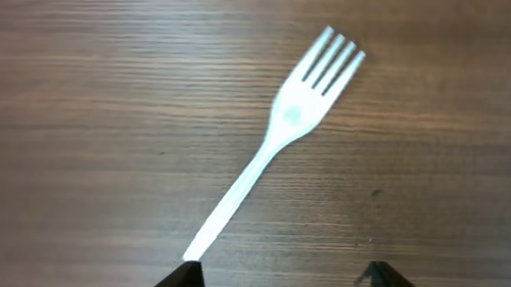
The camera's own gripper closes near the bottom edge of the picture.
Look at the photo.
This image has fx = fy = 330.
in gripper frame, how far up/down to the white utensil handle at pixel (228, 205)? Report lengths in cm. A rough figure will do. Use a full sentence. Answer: The up/down move of the end effector in its own frame that lines it up with the white utensil handle at pixel (228, 205) is 4 centimeters down.
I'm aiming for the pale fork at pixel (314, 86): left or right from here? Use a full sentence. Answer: Horizontally, the pale fork at pixel (314, 86) is offset from the gripper to the right.
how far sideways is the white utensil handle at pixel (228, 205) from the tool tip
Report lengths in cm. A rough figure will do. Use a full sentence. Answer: Relative to the jaws, the side-to-side position of the white utensil handle at pixel (228, 205) is 4 centimeters left.
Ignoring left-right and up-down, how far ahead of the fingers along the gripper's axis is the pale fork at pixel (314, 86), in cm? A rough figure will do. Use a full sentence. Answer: Projected onto the approach axis, the distance from the fingertips to the pale fork at pixel (314, 86) comes to 10 centimeters.
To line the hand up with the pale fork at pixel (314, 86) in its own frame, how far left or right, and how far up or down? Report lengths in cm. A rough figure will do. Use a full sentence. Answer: The sideways and vertical offset from the gripper's axis to the pale fork at pixel (314, 86) is 1 centimeter right and 3 centimeters up.
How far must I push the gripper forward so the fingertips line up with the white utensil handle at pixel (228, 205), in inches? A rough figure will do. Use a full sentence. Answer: The axial distance from the jaws to the white utensil handle at pixel (228, 205) is 4 inches.
